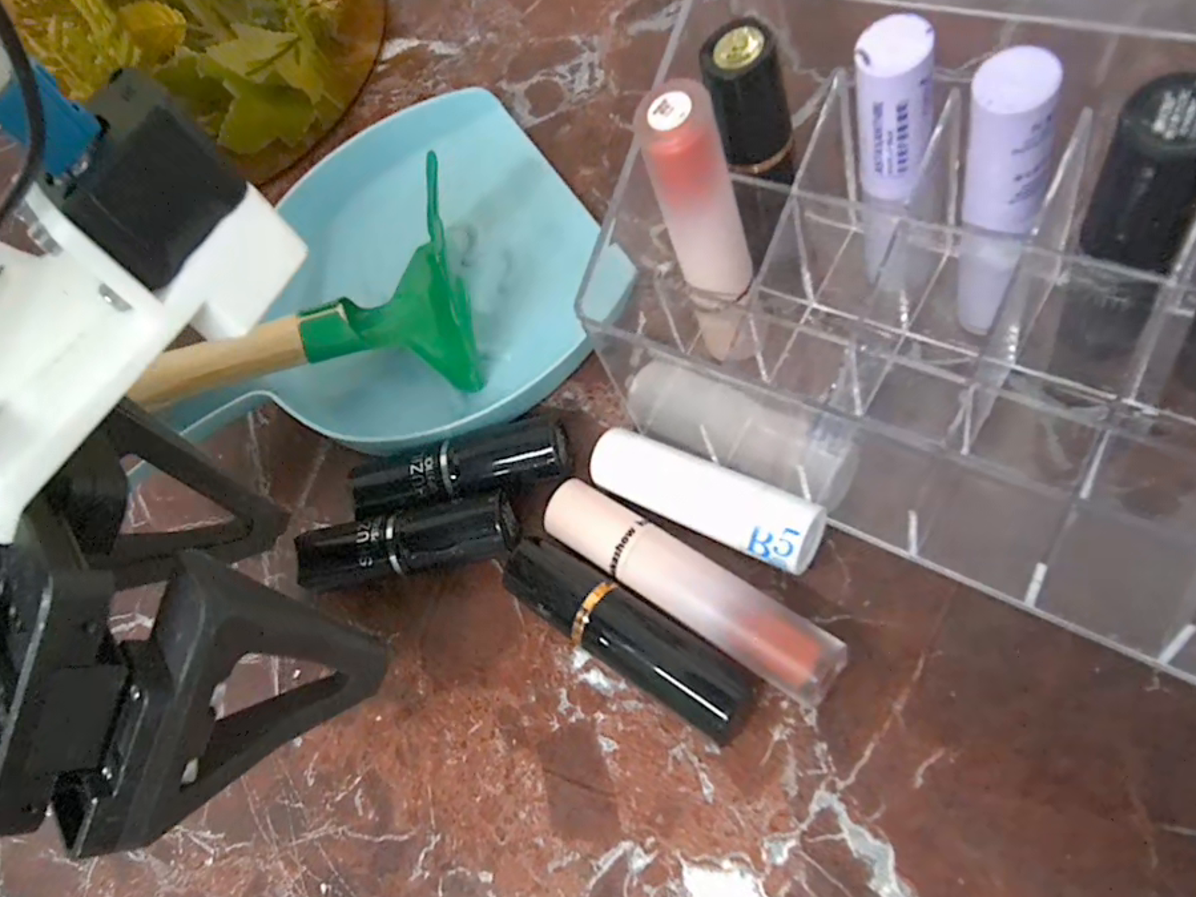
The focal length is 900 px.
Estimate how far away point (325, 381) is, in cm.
33.5
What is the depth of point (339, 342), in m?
0.322
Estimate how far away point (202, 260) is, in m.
0.193
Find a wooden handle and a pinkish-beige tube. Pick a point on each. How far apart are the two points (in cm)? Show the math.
Wooden handle: pixel (282, 346), depth: about 31.9 cm
Pinkish-beige tube: pixel (716, 607), depth: about 24.2 cm
Difference across the image: about 15.7 cm
Depth difference = 31.9 - 24.2 = 7.7 cm
Distance = sqrt(difference across the image^2 + depth difference^2) = sqrt(15.7^2 + 7.7^2) = 17.5 cm
